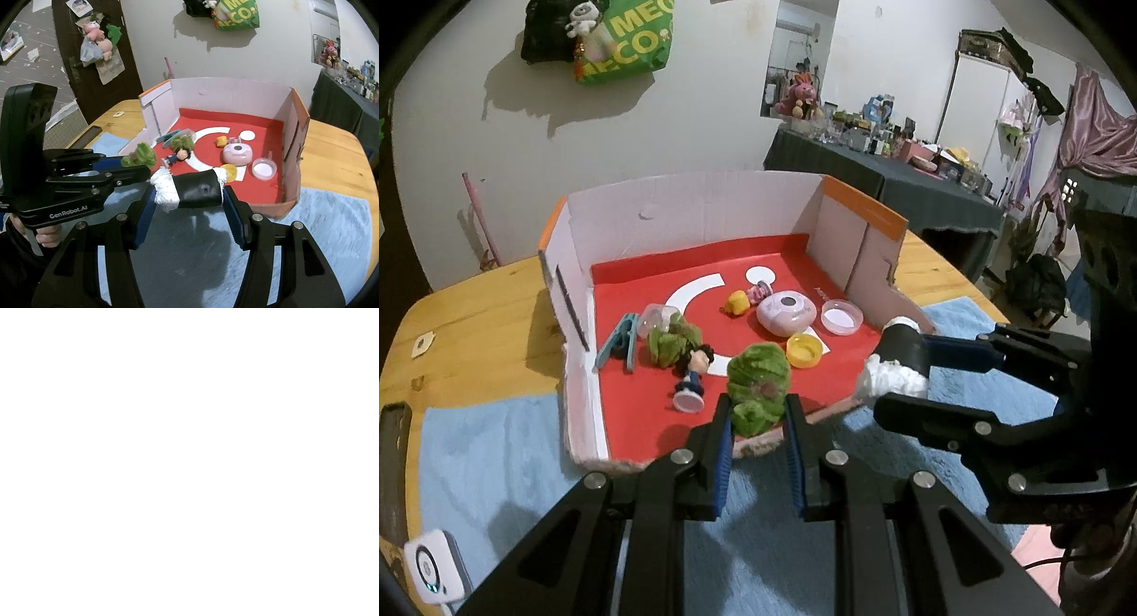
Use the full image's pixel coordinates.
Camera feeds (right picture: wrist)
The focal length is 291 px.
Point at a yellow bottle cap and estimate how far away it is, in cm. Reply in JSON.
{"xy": [804, 351], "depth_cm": 24.1}
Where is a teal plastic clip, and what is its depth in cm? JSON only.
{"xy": [617, 341], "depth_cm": 22.1}
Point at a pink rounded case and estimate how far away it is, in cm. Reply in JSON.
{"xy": [785, 313], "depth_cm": 24.8}
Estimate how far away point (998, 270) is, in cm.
192.7
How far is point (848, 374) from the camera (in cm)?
23.1
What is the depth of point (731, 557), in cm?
13.1
